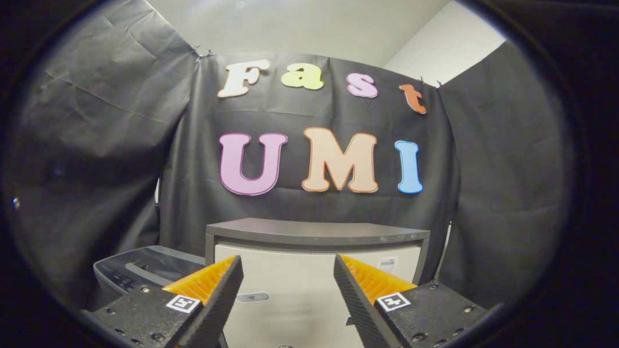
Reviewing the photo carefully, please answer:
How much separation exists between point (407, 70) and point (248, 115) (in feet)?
4.274

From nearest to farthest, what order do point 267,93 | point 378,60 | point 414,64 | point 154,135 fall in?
point 154,135 → point 267,93 → point 414,64 → point 378,60

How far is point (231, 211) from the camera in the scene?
659 millimetres

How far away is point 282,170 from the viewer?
0.696 meters

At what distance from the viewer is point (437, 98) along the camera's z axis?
87.2 cm

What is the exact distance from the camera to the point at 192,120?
0.686 metres

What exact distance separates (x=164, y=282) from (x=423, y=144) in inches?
47.67

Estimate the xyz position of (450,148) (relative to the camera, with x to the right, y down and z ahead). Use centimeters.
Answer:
(78.1, -16.3, 81.4)

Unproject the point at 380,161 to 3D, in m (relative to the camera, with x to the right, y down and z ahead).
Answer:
(0.300, -0.064, 0.761)

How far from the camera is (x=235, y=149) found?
0.697 meters

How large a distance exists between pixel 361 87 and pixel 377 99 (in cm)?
10.8

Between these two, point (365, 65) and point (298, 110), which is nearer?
point (298, 110)

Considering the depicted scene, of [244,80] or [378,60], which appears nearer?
[244,80]

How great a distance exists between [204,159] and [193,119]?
0.753ft

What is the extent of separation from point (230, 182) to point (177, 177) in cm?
23.7

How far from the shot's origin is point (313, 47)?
4.036ft

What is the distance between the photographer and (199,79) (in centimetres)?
72.8

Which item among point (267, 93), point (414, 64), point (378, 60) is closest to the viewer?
point (267, 93)

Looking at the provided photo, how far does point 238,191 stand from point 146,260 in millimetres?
453

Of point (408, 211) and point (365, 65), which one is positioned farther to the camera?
point (365, 65)

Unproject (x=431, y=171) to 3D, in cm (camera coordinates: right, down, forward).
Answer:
(60.4, -1.7, 78.9)

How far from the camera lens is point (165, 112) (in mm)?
628

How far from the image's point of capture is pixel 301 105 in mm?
774
